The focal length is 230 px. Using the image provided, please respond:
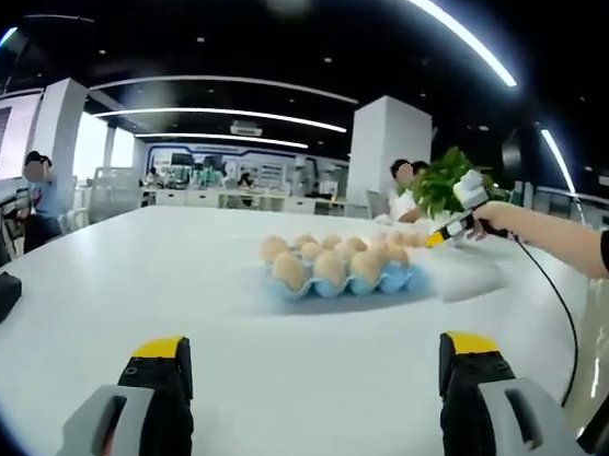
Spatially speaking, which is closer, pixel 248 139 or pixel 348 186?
pixel 348 186

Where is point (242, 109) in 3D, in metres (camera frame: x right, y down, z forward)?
(-1.393, -2.631, 4.570)

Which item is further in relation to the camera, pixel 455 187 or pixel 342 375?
pixel 455 187

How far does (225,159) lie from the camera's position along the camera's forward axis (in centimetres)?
556.1

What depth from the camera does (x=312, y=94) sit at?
3750mm

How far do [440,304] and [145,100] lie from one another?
5703mm

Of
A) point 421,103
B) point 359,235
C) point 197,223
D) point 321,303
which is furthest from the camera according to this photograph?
point 421,103

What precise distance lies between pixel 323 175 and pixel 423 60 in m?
3.85

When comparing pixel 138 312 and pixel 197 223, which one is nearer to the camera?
pixel 138 312

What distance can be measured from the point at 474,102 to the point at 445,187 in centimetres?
350.6

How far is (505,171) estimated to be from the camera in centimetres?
155.2

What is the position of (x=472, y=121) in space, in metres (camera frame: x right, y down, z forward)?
(3.111, -1.999, 3.143)

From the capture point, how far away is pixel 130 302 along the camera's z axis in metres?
0.19

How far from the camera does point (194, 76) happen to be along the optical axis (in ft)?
9.78

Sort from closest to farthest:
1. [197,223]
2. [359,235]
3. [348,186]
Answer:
[197,223], [359,235], [348,186]

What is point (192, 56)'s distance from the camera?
241.3 centimetres

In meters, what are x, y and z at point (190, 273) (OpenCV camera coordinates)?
(-0.163, 0.065, 0.297)

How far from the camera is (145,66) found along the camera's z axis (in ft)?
7.73

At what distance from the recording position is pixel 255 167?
5.71 metres

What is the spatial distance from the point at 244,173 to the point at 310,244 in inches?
227.30

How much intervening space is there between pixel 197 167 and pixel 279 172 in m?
2.16

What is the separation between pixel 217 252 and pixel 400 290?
0.33 meters

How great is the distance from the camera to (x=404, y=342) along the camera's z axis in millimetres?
192
